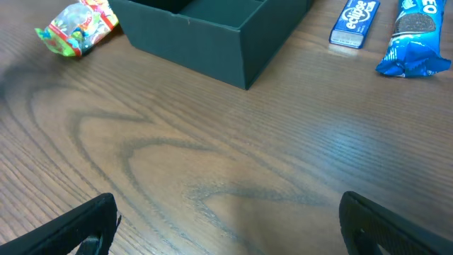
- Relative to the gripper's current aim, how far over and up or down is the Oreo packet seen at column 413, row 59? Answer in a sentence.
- The planar move that aligns the end effector with the Oreo packet seen at column 413, row 59 is 18.3 cm to the right and 3.8 cm up.
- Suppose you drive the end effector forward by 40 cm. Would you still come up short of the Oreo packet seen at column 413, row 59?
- No
